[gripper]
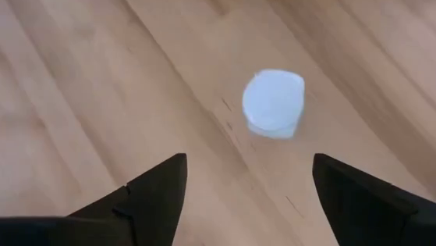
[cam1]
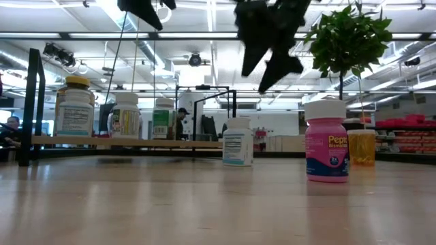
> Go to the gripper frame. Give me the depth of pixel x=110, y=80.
Somewhere near 30.2 cm.
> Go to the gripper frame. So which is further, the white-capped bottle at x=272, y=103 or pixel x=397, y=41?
Pixel x=397, y=41 sits farther back.
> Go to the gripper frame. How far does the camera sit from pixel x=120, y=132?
29.7 cm from the camera.
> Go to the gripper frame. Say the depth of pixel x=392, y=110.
21.2 cm.
